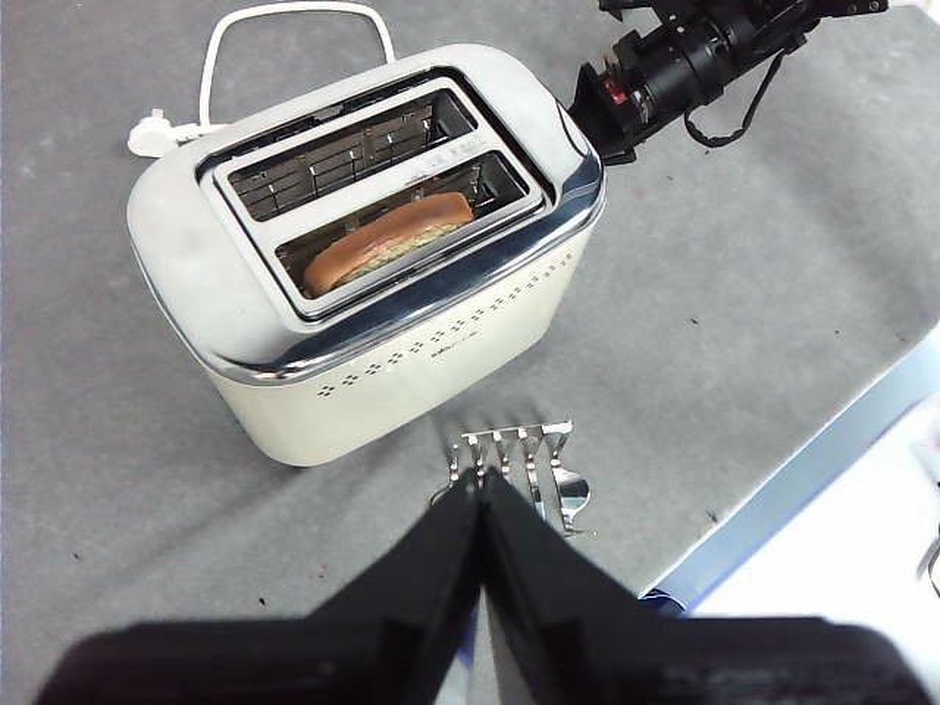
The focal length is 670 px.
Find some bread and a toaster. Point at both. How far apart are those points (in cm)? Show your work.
Bread: at (416, 223), depth ≈ 34.8 cm
Toaster: at (320, 373), depth ≈ 32.3 cm
Gap across the image ≈ 8.9 cm
Depth gap = 34.8 − 32.3 = 2.5 cm
Straight-line distance = √(gap across the image² + depth gap²) = √(8.9² + 2.5²) = 9.2 cm
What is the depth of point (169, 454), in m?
0.470
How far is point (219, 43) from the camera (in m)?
0.621
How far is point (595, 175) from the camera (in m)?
0.379
